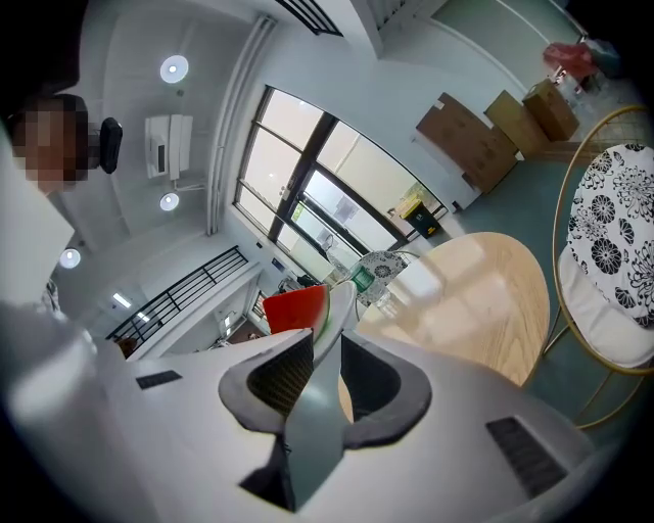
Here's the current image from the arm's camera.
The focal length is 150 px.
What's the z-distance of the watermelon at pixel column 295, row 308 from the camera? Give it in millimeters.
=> approx. 153 millimeters
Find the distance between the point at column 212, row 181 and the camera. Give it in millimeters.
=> approx. 3278 millimeters
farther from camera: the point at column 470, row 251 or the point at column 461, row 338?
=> the point at column 470, row 251
